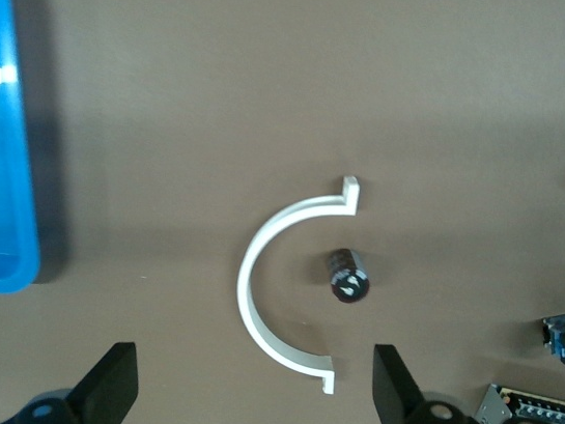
Input: If someone who confuses left with right were asked to point at the object on the left here, which would they point at, the capacitor or the curved white plastic bracket?
Output: The capacitor
Input: Would a leftward swipe starting at the curved white plastic bracket, as seen by the camera, head toward the capacitor?
Output: No
